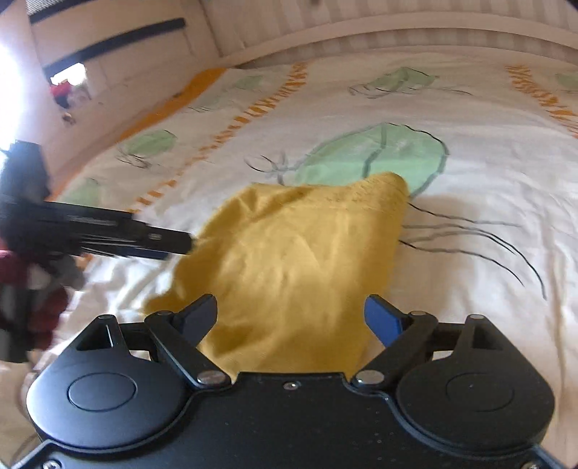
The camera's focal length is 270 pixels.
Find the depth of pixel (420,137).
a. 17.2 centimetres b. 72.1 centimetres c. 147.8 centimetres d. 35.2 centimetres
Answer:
d
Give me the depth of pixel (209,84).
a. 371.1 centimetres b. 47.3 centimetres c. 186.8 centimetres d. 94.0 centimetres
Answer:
d
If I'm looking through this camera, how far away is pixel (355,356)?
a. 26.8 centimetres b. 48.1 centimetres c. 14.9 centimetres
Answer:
c
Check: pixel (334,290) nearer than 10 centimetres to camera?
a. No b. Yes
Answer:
a
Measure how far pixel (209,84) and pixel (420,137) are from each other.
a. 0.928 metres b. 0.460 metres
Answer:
a
